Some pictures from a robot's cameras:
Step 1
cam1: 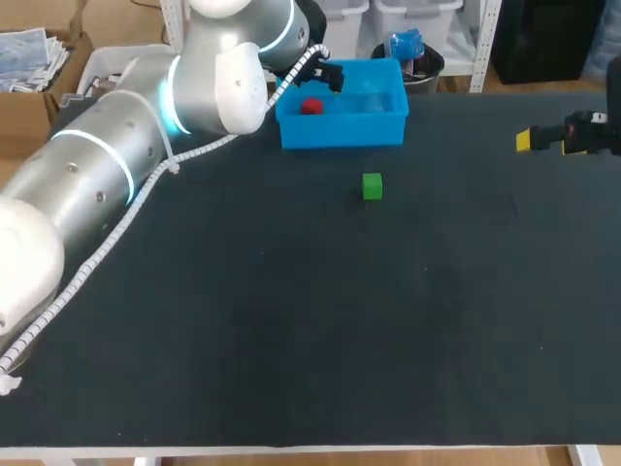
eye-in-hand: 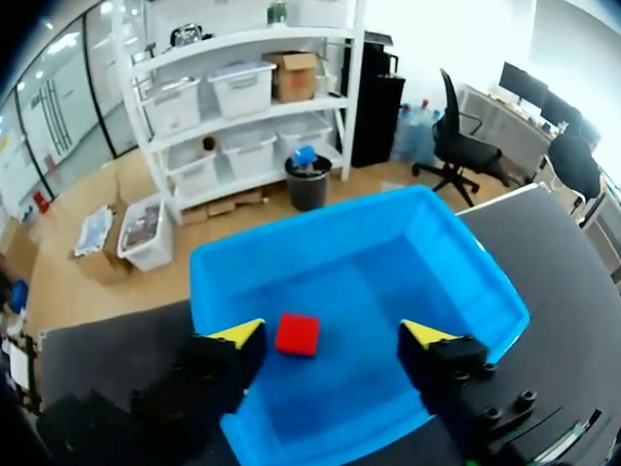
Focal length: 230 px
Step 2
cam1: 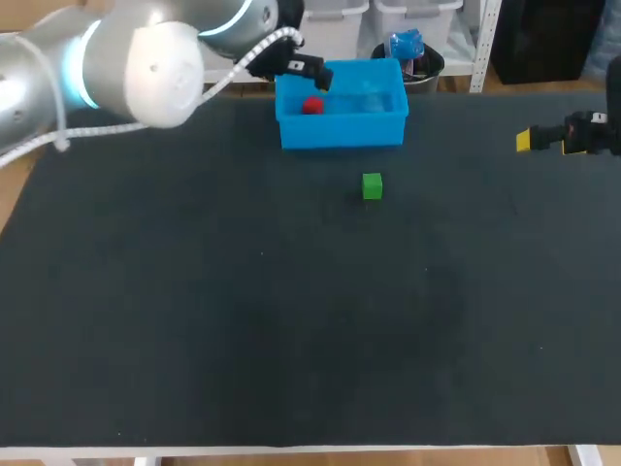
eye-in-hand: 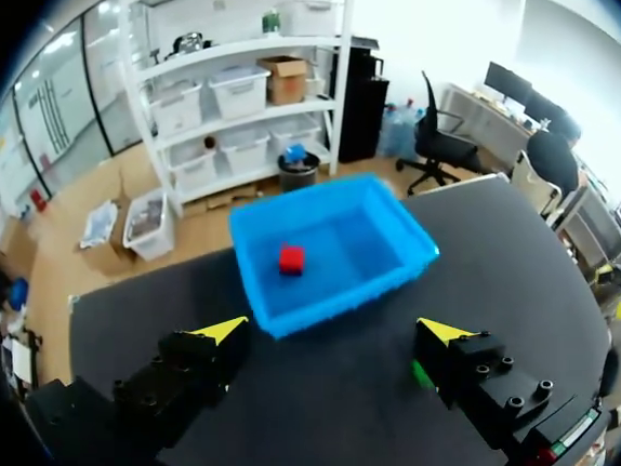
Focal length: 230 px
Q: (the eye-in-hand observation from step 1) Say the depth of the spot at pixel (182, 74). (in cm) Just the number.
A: 99.3
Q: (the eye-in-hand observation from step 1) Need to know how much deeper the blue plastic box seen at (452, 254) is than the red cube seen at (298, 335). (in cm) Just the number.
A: 2.9
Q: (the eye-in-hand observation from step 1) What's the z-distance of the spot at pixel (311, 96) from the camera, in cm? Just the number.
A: 103.4
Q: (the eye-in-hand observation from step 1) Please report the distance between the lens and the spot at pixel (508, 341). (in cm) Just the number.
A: 10.2
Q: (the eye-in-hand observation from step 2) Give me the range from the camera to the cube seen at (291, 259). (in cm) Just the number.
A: 29.2
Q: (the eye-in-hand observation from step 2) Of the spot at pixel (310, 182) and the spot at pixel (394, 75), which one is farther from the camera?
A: spot at pixel (394, 75)
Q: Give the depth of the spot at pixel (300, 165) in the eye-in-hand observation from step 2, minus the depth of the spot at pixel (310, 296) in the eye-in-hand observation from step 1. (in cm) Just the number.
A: 111.2
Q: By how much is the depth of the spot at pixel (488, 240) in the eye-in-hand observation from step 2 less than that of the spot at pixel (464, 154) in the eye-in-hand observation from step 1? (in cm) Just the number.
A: 62.2
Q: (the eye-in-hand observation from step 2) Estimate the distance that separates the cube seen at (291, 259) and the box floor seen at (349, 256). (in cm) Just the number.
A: 9.2
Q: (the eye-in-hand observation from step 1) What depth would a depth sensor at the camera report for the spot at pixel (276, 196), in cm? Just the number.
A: 142.6
